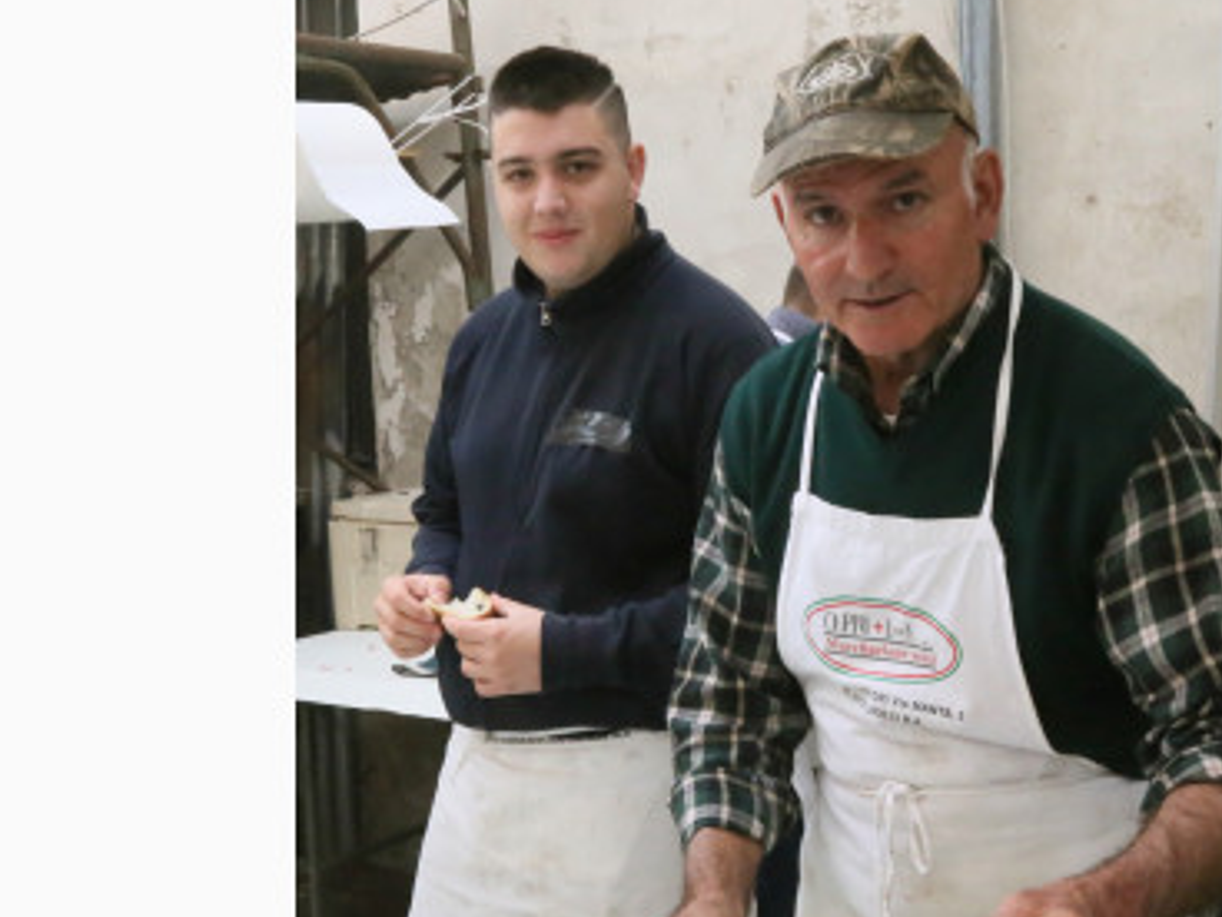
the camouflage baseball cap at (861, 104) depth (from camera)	165 cm
